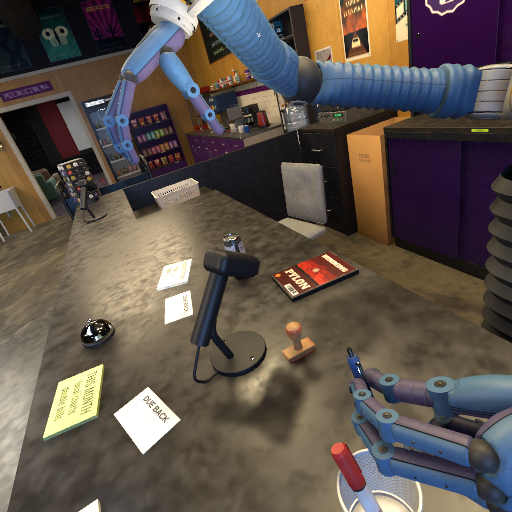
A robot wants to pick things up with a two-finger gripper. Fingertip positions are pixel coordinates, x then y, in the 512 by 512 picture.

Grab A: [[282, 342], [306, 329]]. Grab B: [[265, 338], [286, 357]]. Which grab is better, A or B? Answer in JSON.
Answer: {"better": "A", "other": "misses"}

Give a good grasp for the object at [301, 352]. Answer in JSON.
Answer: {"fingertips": [[285, 341], [303, 331]]}

